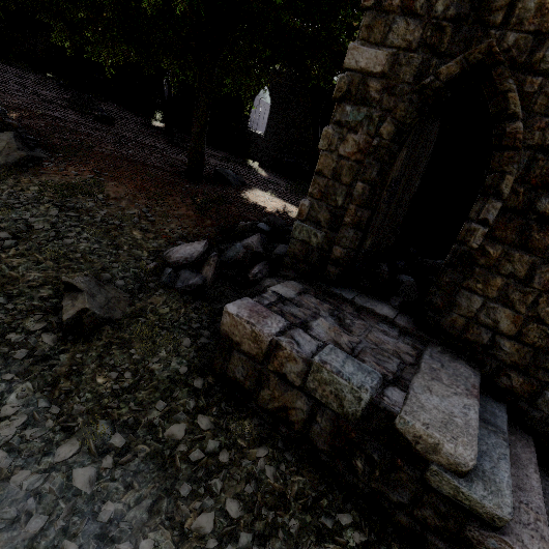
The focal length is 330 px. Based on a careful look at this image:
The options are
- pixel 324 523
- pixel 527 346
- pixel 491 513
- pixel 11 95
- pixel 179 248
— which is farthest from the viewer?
pixel 11 95

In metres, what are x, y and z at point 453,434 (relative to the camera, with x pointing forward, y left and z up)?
(3.47, -1.95, -1.75)

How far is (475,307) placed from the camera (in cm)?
503

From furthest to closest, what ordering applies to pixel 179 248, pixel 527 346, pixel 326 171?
pixel 179 248
pixel 326 171
pixel 527 346

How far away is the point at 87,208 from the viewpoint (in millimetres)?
8128

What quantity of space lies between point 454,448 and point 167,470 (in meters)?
3.24

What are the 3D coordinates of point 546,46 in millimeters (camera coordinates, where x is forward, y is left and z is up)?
(4115, -3414, 2856)

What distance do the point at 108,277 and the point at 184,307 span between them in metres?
1.57

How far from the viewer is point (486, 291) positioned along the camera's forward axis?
492cm

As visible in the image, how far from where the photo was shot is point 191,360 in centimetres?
526

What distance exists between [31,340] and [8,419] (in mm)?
1244

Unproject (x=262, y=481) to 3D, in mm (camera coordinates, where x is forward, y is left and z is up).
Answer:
(4026, 140, -2564)

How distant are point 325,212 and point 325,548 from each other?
490cm

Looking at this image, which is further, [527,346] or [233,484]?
[527,346]

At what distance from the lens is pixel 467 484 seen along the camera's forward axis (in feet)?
10.8

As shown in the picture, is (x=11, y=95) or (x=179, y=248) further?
(x=11, y=95)

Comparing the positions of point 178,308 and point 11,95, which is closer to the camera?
point 178,308

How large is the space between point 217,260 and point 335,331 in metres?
2.89

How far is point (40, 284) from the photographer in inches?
232

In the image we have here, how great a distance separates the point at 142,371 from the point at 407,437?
3693mm

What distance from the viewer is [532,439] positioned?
477 cm

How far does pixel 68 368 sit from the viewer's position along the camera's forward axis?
4.73 metres

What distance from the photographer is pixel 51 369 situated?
4662mm
